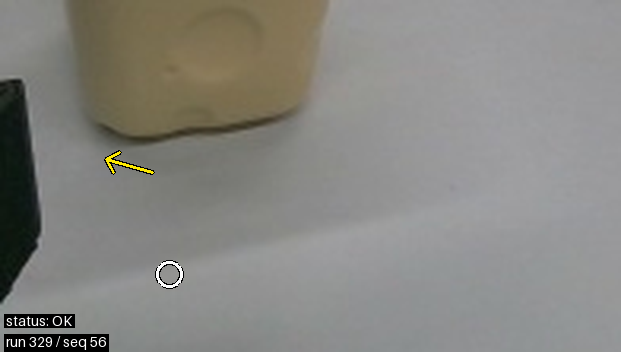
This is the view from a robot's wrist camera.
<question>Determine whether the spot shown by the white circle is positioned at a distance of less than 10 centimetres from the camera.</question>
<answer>No</answer>
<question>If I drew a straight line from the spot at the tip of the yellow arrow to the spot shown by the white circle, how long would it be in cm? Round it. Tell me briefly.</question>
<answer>5 centimetres or so.</answer>
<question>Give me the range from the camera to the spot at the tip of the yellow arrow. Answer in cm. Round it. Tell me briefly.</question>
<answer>The camera is 23 centimetres from the spot at the tip of the yellow arrow.</answer>
